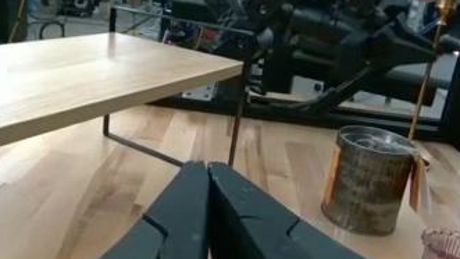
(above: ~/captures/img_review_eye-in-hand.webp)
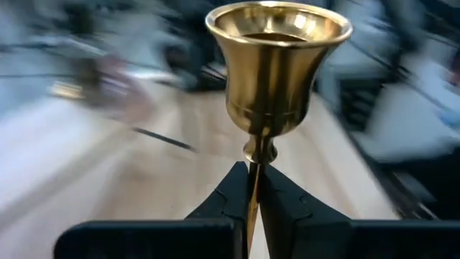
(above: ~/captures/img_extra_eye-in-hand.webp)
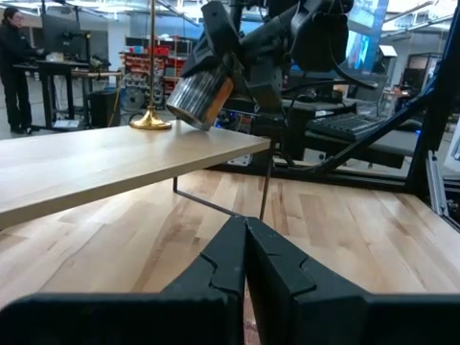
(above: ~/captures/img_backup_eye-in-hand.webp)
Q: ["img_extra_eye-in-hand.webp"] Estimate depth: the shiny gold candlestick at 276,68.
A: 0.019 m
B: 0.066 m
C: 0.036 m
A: B: 0.066 m
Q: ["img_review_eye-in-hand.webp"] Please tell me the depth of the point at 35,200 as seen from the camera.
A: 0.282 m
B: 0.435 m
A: B: 0.435 m
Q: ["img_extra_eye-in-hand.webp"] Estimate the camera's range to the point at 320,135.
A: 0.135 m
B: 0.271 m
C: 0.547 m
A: C: 0.547 m
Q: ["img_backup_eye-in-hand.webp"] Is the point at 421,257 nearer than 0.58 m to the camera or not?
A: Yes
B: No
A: A: Yes
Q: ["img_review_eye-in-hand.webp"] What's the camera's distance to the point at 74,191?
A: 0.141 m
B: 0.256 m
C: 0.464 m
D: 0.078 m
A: C: 0.464 m
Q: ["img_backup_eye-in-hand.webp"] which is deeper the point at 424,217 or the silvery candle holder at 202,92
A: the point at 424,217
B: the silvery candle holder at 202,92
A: A: the point at 424,217
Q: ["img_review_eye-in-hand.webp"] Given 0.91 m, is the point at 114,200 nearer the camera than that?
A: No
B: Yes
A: B: Yes
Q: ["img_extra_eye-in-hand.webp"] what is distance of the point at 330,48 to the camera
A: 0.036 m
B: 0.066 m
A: B: 0.066 m
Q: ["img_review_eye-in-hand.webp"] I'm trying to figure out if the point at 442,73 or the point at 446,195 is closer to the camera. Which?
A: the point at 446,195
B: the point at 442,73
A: A: the point at 446,195
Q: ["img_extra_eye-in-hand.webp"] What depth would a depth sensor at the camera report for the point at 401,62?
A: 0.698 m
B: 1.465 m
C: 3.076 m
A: A: 0.698 m
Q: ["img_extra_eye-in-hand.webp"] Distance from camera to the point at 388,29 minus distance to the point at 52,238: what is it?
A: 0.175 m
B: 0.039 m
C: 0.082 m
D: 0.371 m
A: D: 0.371 m
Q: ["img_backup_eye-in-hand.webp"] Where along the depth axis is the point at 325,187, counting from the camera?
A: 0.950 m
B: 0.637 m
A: B: 0.637 m
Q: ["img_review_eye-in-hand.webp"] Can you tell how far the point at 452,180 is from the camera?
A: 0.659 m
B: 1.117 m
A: A: 0.659 m
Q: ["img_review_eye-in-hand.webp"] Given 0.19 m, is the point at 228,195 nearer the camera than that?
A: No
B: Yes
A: B: Yes
